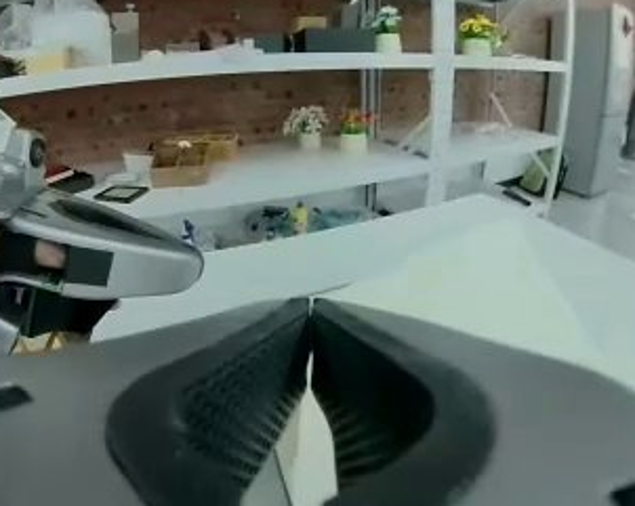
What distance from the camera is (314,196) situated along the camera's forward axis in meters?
1.80

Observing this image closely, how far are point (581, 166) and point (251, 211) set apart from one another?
2.55 m

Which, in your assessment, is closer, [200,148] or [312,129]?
[200,148]

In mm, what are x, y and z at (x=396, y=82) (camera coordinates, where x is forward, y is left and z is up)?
(1694, -492, 997)

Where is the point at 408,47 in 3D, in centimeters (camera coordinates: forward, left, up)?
(160.2, -57.6, 120.4)

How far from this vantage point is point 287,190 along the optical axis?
1.08 m

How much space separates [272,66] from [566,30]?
1694 millimetres

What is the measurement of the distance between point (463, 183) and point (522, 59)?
1051mm

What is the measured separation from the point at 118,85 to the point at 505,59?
1.84 meters

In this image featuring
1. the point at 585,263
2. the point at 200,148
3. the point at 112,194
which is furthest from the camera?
the point at 200,148

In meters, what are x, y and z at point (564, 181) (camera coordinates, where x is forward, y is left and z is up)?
(2.286, -2.090, 0.464)

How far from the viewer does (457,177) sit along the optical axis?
85.34 inches

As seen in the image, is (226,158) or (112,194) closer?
(112,194)

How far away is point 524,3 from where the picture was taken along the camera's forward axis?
1.74 meters

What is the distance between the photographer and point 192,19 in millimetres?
1154

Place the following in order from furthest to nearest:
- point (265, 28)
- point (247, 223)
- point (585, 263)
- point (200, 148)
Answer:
point (247, 223), point (265, 28), point (200, 148), point (585, 263)

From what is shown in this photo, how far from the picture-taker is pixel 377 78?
1.55m

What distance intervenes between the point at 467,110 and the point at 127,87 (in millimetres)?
2148

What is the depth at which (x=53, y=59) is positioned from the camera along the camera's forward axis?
64.7cm

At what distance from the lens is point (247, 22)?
4.055 ft

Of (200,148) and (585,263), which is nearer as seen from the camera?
(585,263)

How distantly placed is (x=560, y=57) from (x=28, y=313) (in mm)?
3172

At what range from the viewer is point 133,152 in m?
1.16
